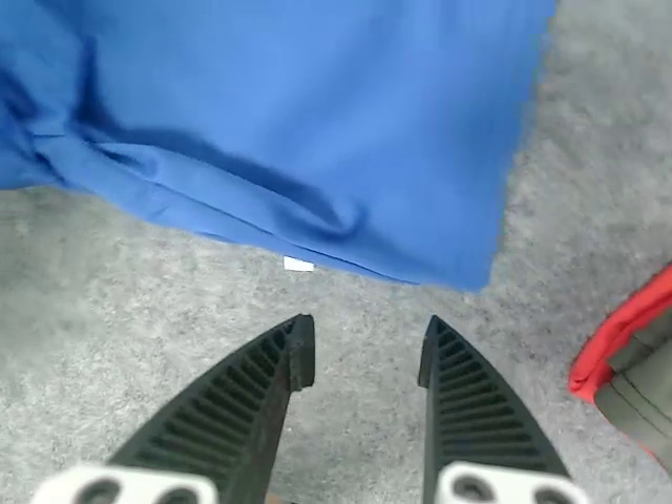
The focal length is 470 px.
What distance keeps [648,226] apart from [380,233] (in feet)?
0.436

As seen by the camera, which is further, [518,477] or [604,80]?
[604,80]

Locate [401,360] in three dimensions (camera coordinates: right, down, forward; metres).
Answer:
(0.029, 0.058, 0.255)

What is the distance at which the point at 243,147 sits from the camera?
21.7 centimetres

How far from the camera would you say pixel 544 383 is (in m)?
0.261

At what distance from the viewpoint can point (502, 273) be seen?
0.791 ft

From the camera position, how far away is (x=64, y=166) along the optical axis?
0.684ft

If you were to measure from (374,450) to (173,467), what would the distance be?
0.209 metres

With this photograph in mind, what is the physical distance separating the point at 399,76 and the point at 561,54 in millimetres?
72

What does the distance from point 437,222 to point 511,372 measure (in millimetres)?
96

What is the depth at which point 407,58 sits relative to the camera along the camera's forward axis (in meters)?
0.211

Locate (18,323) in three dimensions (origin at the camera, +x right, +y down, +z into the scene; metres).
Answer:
(-0.170, 0.037, 0.245)

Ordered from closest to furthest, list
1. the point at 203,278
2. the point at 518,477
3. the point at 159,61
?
the point at 518,477
the point at 159,61
the point at 203,278

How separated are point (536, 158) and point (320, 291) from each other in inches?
4.84

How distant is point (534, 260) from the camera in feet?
0.786

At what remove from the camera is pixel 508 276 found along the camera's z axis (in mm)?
242

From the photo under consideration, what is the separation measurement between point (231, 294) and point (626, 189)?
201mm

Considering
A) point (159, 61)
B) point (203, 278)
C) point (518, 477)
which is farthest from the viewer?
point (203, 278)

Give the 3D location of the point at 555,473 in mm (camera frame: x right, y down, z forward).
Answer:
(35, 37, 79)

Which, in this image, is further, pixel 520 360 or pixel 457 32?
pixel 520 360

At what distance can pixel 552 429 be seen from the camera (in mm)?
271

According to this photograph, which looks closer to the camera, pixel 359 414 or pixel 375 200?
pixel 375 200

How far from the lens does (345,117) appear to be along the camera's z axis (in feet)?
0.708
